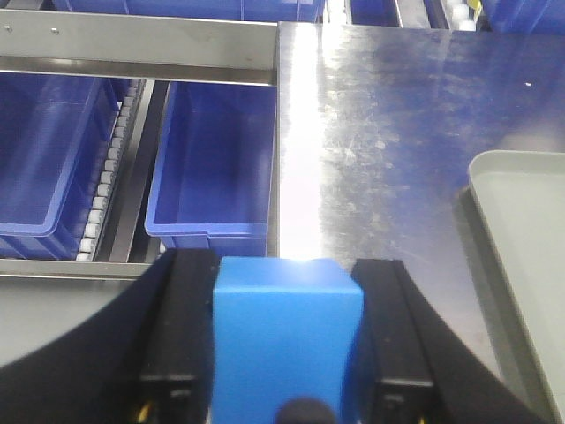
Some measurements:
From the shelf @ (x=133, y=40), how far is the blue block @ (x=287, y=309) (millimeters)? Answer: Around 530 mm, point to point.
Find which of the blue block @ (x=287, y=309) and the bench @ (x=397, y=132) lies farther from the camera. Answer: The bench, it's more distant.
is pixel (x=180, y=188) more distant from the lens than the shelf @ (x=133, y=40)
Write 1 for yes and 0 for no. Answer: 1
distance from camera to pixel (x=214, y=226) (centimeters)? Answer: Somewhere near 79.9 cm.
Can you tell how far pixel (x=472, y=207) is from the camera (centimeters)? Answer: It's about 33.5 cm away.
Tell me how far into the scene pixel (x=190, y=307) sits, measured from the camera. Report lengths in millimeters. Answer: About 91 mm.
